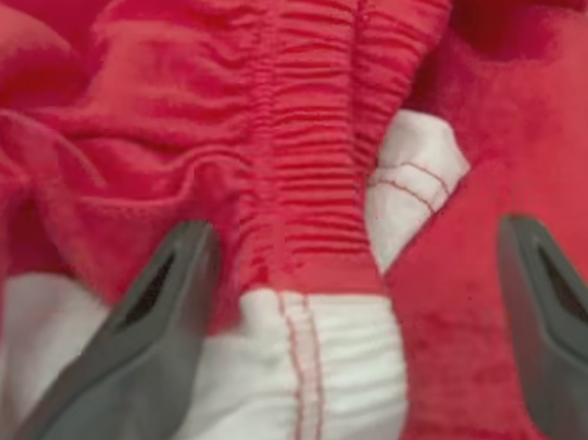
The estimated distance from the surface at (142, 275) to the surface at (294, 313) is 0.02 m.
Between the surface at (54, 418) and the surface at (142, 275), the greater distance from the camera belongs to the surface at (142, 275).
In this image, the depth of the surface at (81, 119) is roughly 0.11 m.
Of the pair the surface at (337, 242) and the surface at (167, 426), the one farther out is the surface at (337, 242).
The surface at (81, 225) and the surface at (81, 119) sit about 0.02 m from each other.
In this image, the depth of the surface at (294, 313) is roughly 0.10 m.
